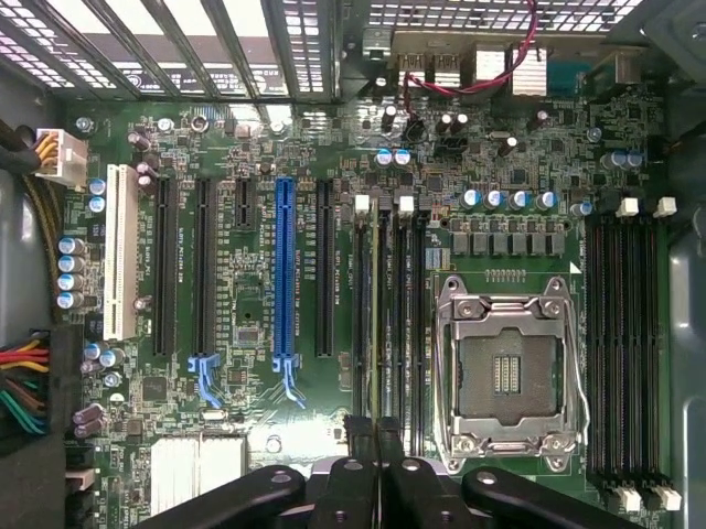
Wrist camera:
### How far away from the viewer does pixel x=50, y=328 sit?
0.199 m

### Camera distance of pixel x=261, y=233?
0.227 m

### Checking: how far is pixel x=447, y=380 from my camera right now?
0.226 m

